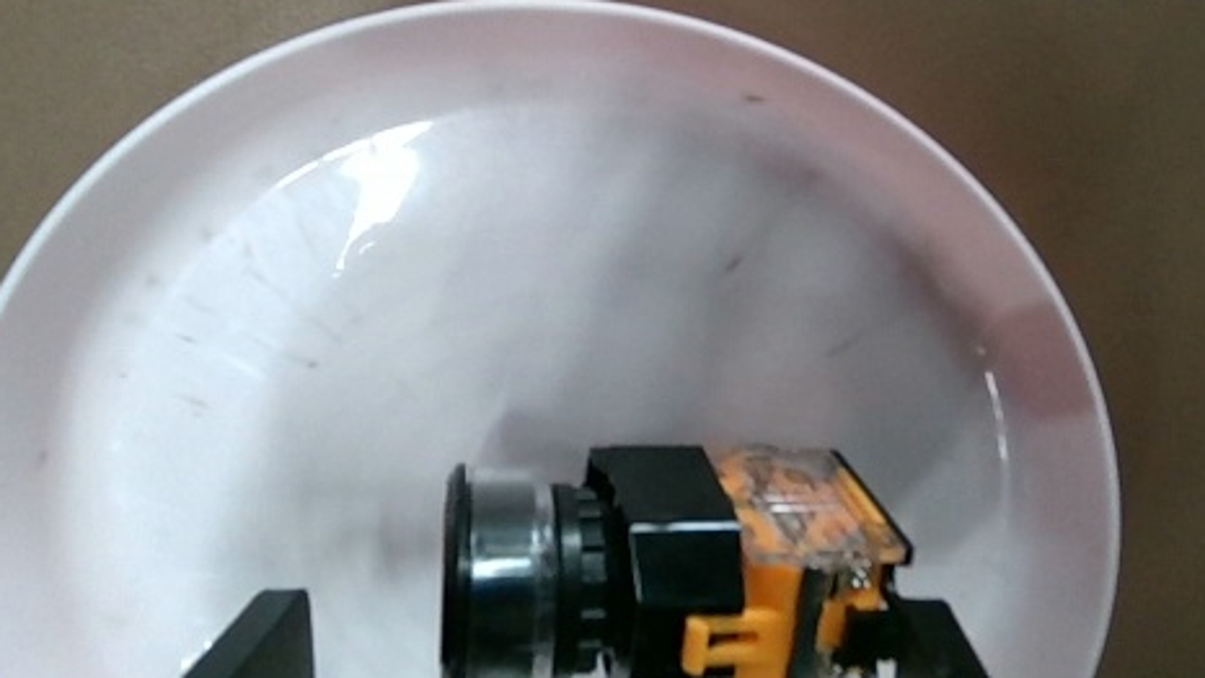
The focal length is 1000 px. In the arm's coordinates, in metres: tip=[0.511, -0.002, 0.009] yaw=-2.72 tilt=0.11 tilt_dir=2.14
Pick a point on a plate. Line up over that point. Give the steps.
Plate: pixel (159, 332)
Spot straight below the gripper: (613, 622)
Gap right in the picture ≈ -0.071 m
Gap up in the picture ≈ 0.048 m
Picture right, in the arm's axes = (cos(yaw), sin(yaw)) = (cos(-2.72), sin(-2.72)) = (-0.912, -0.409)
Picture up, in the arm's axes = (-sin(yaw), cos(yaw)) = (0.409, -0.912)
Move = gap right * picture right + gap up * picture up = -0.071 * (-0.912, -0.409) + 0.048 * (0.409, -0.912) = (0.084, -0.015) m
Goal = tip + move = (0.511, -0.002) + (0.084, -0.015) = (0.595, -0.017) m
Distance to move = sqrt(0.084^2 + (-0.015)^2) = 0.085 m
Lined up already (within 0.02 m)? 0.085 >= 0.02, so no
